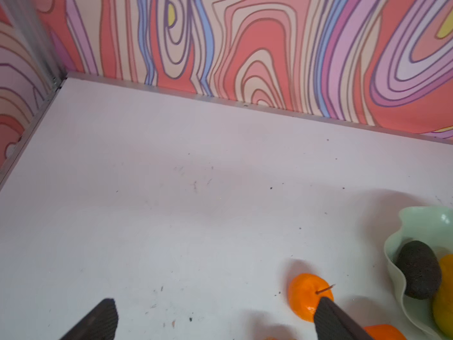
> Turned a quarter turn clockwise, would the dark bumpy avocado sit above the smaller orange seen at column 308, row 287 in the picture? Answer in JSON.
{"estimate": "no"}
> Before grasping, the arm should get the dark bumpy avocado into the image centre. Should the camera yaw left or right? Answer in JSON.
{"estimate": "right"}
